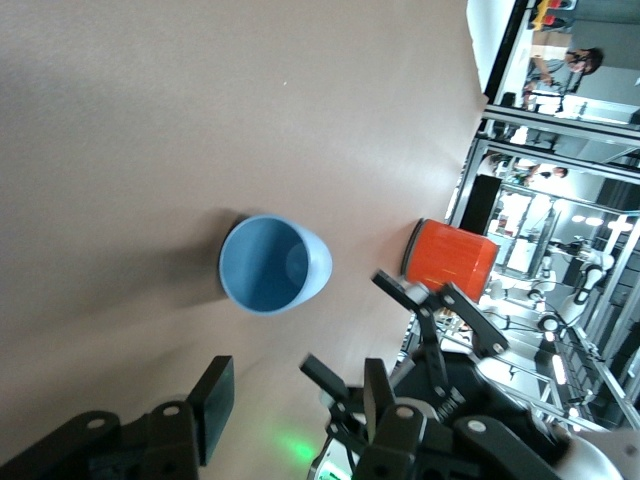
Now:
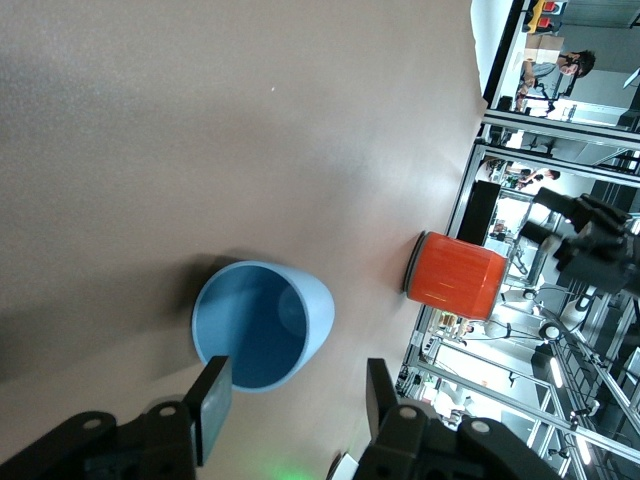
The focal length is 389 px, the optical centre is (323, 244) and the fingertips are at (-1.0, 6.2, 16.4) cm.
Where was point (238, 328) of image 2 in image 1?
[253, 274]
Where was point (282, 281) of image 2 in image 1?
[292, 236]
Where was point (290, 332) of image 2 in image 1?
[293, 282]
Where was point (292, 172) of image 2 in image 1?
[298, 152]
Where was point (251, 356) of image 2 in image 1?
[264, 287]
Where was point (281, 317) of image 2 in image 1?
[287, 270]
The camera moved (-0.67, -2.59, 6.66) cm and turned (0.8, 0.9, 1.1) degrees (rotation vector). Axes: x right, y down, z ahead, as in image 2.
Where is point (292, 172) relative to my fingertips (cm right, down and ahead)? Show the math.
Match in image 1: (298, 152)
Lens distortion: small
Without the rotation = (298, 152) rotated by (-0.8, -0.9, -1.1) degrees = (290, 158)
Shift in y = 158 - 172 = -14 px
Pixels from centre = 158 - 244 = -86 px
Depth = (focal length * move down - pixels from centre * move ahead) / shift = (389 * (-2.59) - (-86) * 6.66) / (-14) = (-1007.51 - (-572.76)) / (-14) = -434.75 / (-14) = 31.1 cm
Right of the camera = (x - centre x) * depth / focal length = (292 - 323) * 31.1 / 389 = -2.5 cm
Down from the camera = (y - centre y) * depth / focal length = (172 - 244) * 31.1 / 389 = -5.8 cm
Offset = (right, down, depth) - fingertips = (-2.5, -5.8, 31.1) - (-1.0, 6.2, 16.4) = (-1.5, -12.0, 14.7) cm
Is that point where the fingertips would close? no
